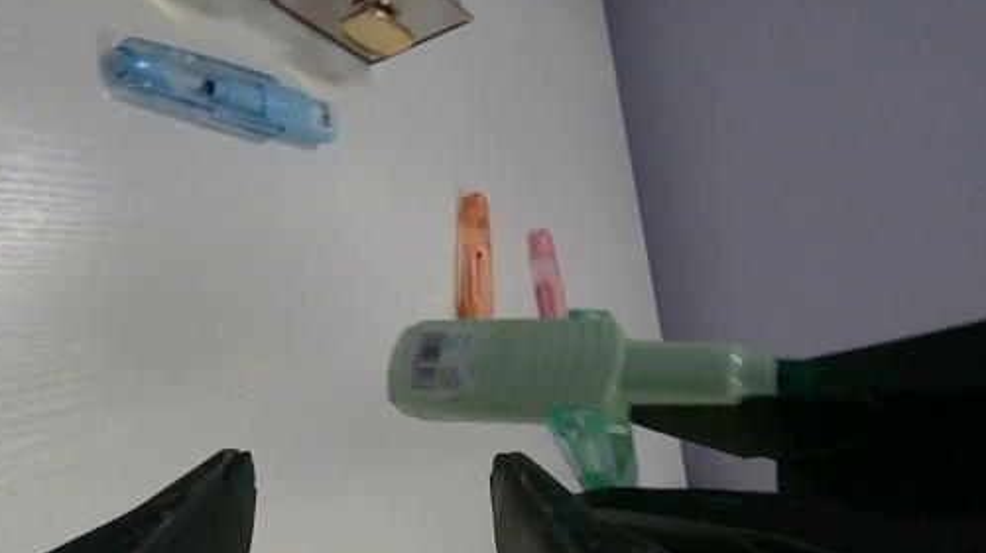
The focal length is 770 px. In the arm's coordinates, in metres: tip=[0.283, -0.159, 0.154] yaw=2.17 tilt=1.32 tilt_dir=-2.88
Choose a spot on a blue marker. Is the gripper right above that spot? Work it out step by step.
Blue marker: at (201, 89)
Going straight down, the gripper lands at: (4, 510)
Error right in the picture ≈ 0.052 m
Error up in the picture ≈ 0.173 m
Picture right, in the arm's axes = (cos(yaw), sin(yaw)) = (cos(2.17), sin(2.17)) = (-0.564, 0.826)
Picture up, in the arm's axes = (-sin(yaw), cos(yaw)) = (-0.826, -0.564)
Move = error right * picture right + error up * picture up = 0.052 * (-0.564, 0.826) + 0.173 * (-0.826, -0.564) = (-0.172, -0.055) m
New position = tip + move = (0.283, -0.159) + (-0.172, -0.055) = (0.111, -0.214) m
Length of the move = sqrt((-0.172)^2 + (-0.055)^2) = 0.181 m
Lined up (within 0.02 m)? 0.181 >= 0.02, so no
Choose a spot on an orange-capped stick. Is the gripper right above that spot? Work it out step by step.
Orange-capped stick: at (477, 296)
Going straight down, the gripper lands at: (4, 510)
Error right in the picture ≈ 0.264 m
Error up in the picture ≈ 0.149 m
Picture right, in the arm's axes = (cos(yaw), sin(yaw)) = (cos(2.17), sin(2.17)) = (-0.564, 0.826)
Picture up, in the arm's axes = (-sin(yaw), cos(yaw)) = (-0.826, -0.564)
Move = error right * picture right + error up * picture up = 0.264 * (-0.564, 0.826) + 0.149 * (-0.826, -0.564) = (-0.272, 0.134) m
New position = tip + move = (0.283, -0.159) + (-0.272, 0.134) = (0.011, -0.025) m
Length of the move = sqrt((-0.272)^2 + 0.134^2) = 0.303 m
Lined up (within 0.02 m)? 0.303 >= 0.02, so no
